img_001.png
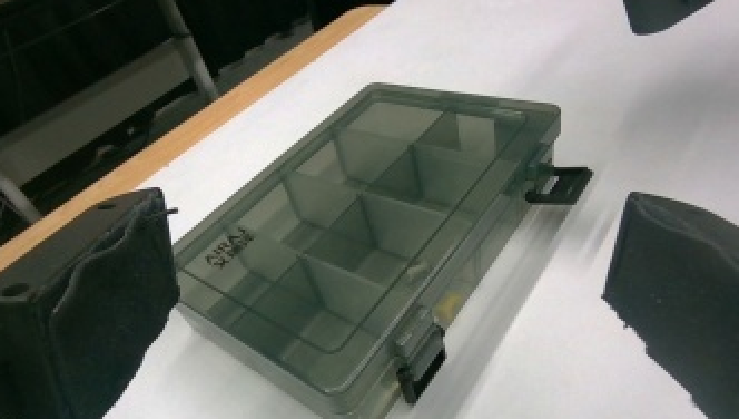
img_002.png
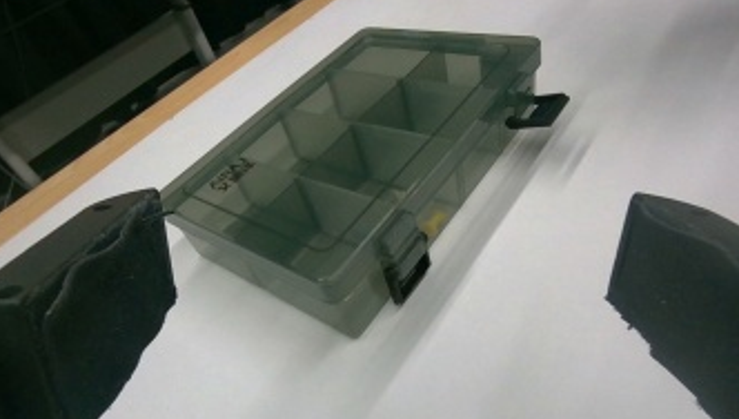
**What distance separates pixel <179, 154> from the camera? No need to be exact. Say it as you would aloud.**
thirty-eight centimetres

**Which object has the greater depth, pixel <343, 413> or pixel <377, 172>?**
pixel <377, 172>

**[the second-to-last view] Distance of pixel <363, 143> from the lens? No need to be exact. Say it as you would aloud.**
thirty centimetres

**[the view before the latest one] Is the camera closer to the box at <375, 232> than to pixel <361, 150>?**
yep

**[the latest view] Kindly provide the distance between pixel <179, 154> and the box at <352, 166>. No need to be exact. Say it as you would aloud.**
eighteen centimetres

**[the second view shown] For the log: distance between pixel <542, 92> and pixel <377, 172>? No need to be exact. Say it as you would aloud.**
thirteen centimetres

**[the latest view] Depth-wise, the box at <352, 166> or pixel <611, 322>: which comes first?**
pixel <611, 322>

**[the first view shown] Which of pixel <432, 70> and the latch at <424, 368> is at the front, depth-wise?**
the latch at <424, 368>

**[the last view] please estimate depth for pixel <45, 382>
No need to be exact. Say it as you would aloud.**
six centimetres

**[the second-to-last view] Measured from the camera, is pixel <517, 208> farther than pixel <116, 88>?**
nope

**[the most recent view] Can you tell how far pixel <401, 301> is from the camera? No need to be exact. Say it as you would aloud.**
twenty-two centimetres

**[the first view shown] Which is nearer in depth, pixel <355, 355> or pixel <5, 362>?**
pixel <5, 362>

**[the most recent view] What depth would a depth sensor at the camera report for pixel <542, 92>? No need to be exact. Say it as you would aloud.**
thirty-two centimetres

